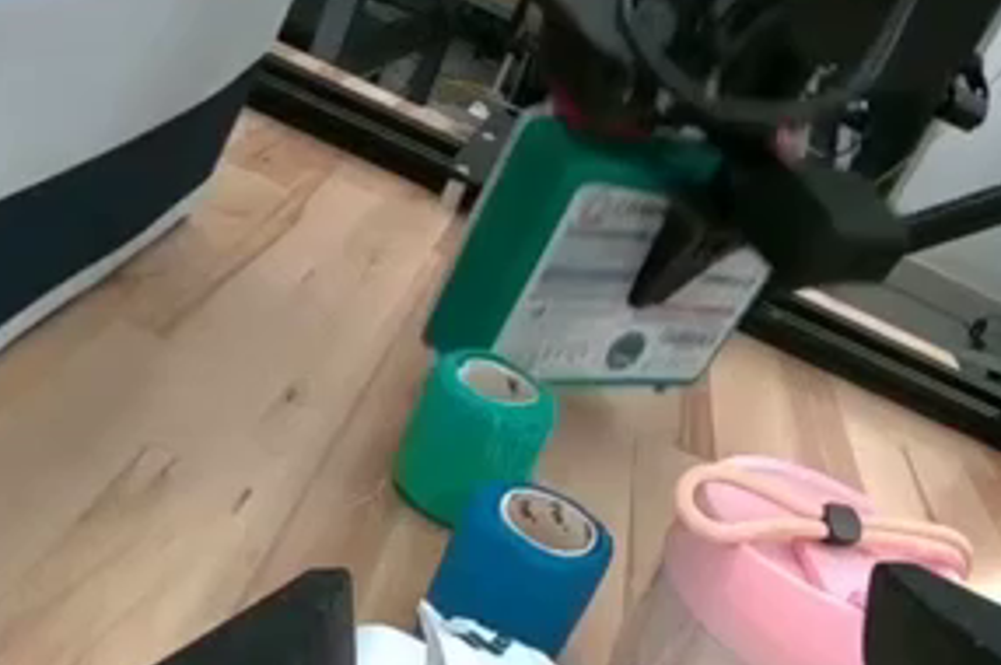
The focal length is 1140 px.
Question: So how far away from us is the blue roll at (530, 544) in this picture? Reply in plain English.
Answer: Around 33.2 centimeters.

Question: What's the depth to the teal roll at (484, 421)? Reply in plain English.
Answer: Roughly 39.9 centimeters from the viewpoint.

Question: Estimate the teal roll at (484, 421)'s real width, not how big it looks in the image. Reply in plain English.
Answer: About 4.6 centimeters, judging by the image.

